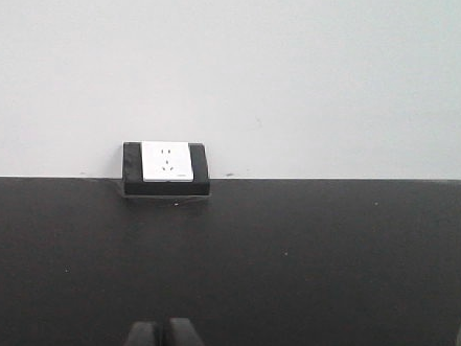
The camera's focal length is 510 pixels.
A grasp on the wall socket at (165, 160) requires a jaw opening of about 8.4 centimetres.
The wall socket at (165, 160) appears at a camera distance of 88.8 centimetres.
